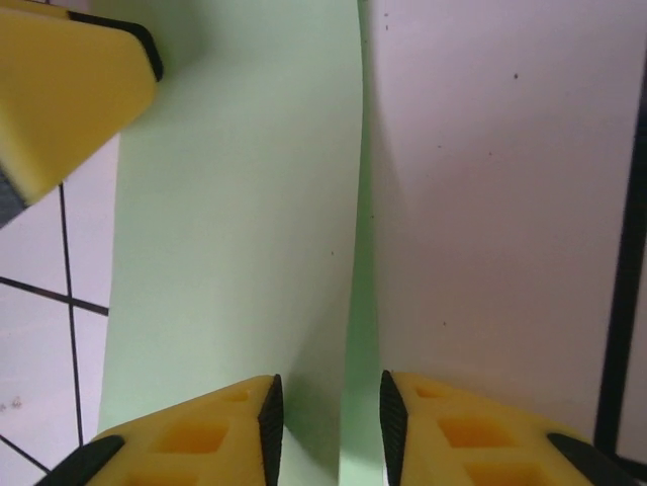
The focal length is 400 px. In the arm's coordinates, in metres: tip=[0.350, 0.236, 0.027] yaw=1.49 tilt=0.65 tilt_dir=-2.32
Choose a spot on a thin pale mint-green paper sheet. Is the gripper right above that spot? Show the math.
Thin pale mint-green paper sheet: at (239, 166)
Where the gripper would land: (362, 371)
Gap right in the image ≈ -0.039 m
Gap up in the image ≈ 0.057 m
Image right, in the arm's axes = (cos(yaw), sin(yaw)) = (cos(1.49), sin(1.49)) = (0.081, 0.997)
Image up, in the arm's axes = (-sin(yaw), cos(yaw)) = (-0.997, 0.081)
Move = gap right · image right + gap up · image up = -0.039 · (0.081, 0.997) + 0.057 · (-0.997, 0.081) = (-0.060, -0.034) m
New position = tip + move = (0.350, 0.236) + (-0.060, -0.034) = (0.290, 0.202) m
Distance to move = √((-0.060)² + (-0.034)²) = 0.069 m
Lined up (within 0.02 m)? 0.069 ≥ 0.02, so no
